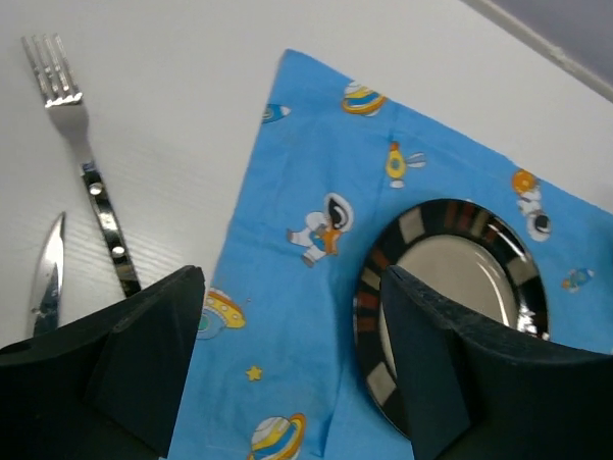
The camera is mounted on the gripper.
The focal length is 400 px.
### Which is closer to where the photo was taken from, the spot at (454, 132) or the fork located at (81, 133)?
the fork located at (81, 133)

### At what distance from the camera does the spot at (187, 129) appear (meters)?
about 0.317 m

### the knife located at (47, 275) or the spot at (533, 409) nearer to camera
the spot at (533, 409)

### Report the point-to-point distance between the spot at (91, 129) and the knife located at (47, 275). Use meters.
about 0.109 m

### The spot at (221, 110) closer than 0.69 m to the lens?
yep

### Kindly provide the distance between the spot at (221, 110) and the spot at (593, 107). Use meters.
about 0.492 m

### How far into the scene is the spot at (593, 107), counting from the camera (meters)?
about 0.522 m

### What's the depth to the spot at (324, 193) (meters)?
about 0.352 m

